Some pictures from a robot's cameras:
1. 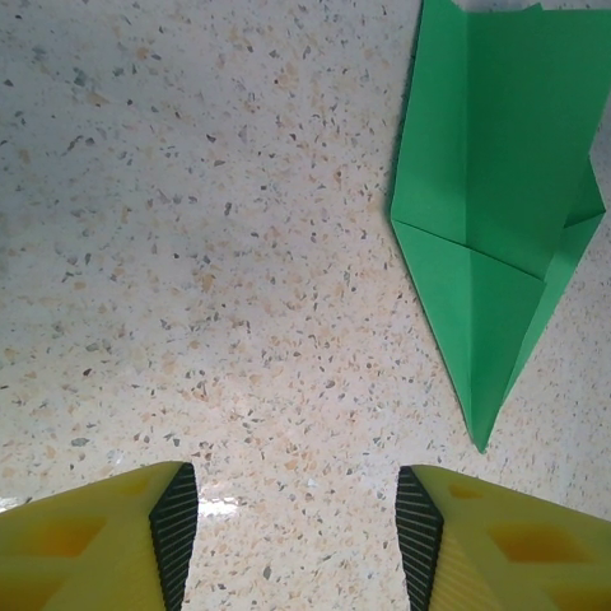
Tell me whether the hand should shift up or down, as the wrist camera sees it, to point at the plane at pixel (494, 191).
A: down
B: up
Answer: B
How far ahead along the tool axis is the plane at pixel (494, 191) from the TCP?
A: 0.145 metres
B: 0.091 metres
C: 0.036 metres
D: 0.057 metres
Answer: A
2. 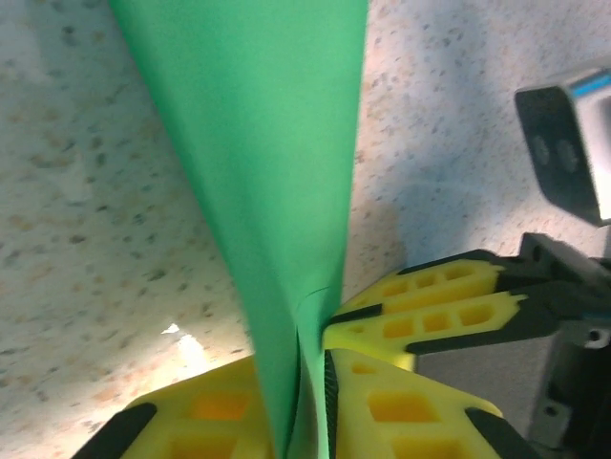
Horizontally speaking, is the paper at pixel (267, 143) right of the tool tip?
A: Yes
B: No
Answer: B
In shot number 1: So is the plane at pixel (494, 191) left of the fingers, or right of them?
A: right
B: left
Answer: A
